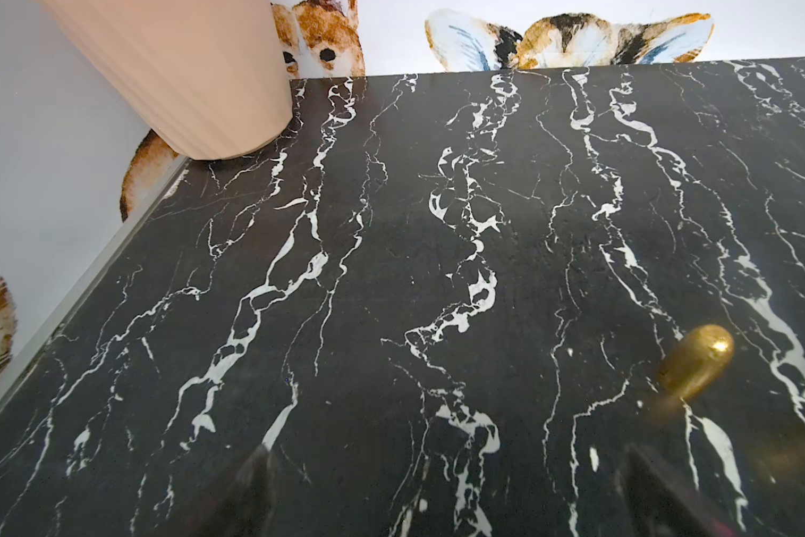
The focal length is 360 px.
fingertips to the gold cap near (682, 383) - 12 cm
